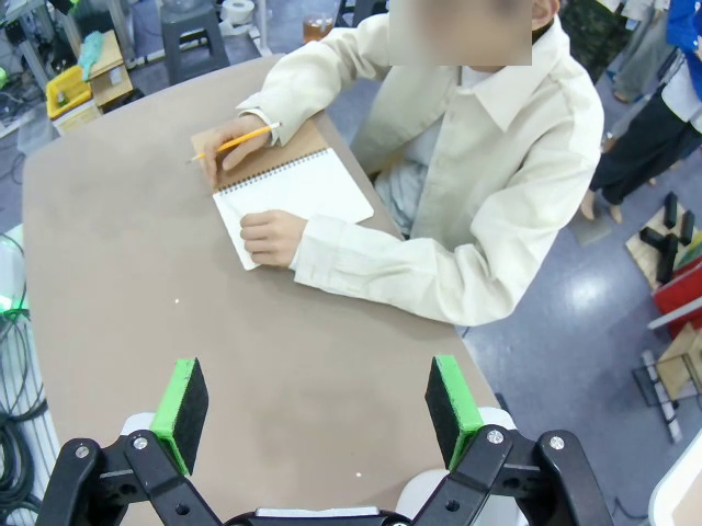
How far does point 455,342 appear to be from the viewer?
536 mm

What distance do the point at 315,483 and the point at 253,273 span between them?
0.29 meters

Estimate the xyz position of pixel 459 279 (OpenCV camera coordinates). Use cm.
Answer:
(13.7, 0.9, 49.8)

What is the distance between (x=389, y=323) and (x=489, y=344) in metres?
1.08

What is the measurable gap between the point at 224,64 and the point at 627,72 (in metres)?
2.59

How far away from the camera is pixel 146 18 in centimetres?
199.3

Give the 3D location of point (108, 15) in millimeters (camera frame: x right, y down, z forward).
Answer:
(-1384, -1462, 1614)

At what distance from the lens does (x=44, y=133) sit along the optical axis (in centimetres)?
162.2

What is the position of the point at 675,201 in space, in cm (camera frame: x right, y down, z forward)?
(194.9, -43.4, 181.1)

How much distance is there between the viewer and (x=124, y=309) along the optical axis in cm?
50.7

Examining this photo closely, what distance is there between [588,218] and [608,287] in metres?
0.37

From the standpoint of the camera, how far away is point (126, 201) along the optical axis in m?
0.57

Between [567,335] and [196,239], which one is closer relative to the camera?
[196,239]

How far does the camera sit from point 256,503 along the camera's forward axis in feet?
1.41

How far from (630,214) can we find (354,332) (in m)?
2.06

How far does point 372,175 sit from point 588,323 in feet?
4.29

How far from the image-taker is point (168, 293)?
524 millimetres

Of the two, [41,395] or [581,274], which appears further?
[581,274]

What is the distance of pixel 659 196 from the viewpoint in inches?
75.88

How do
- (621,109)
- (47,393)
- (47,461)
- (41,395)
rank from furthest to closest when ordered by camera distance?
(621,109), (41,395), (47,461), (47,393)

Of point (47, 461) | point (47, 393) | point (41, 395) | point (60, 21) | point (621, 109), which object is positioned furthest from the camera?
point (621, 109)

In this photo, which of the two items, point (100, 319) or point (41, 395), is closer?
point (100, 319)

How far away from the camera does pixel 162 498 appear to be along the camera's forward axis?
0.235ft
